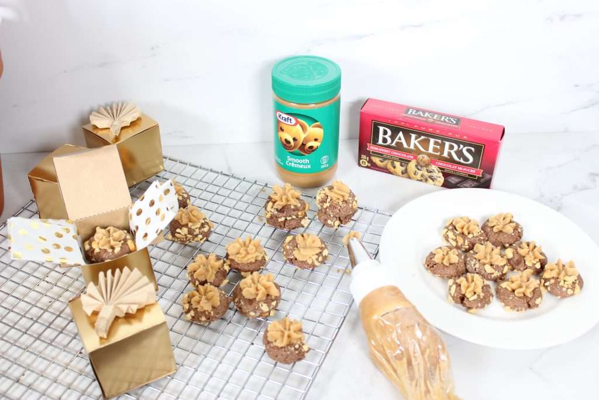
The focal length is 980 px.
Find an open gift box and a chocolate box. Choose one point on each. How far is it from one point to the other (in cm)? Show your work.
Open gift box: pixel (92, 211), depth: about 97.2 cm
Chocolate box: pixel (429, 142), depth: about 110.9 cm
Offset across the image: about 35.9 cm
Depth offset = 110.9 - 97.2 = 13.7 cm
Straight-line distance = sqrt(offset across the image^2 + depth offset^2) = sqrt(35.9^2 + 13.7^2) = 38.4 cm
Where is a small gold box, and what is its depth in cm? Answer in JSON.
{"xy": [132, 147], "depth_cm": 109.8}
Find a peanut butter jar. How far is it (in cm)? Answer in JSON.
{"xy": [306, 119], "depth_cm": 107.0}
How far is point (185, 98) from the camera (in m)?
1.168
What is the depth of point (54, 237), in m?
0.935
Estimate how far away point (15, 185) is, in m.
1.143
